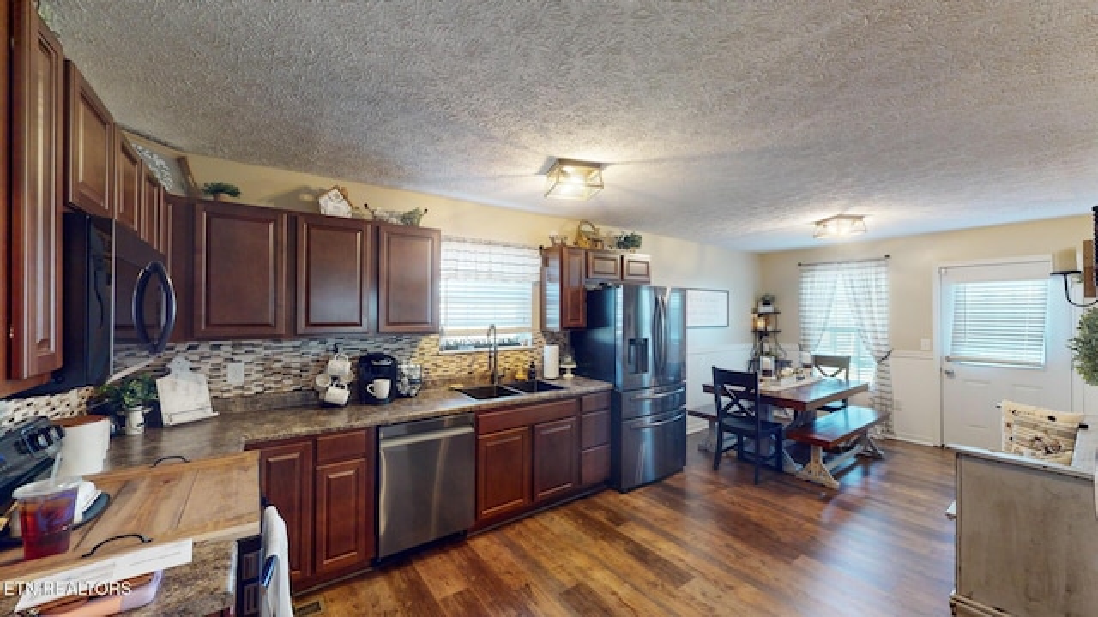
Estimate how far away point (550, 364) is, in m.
3.62
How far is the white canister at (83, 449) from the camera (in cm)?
139.8
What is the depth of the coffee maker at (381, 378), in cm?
260.9
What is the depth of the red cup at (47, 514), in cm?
92.9
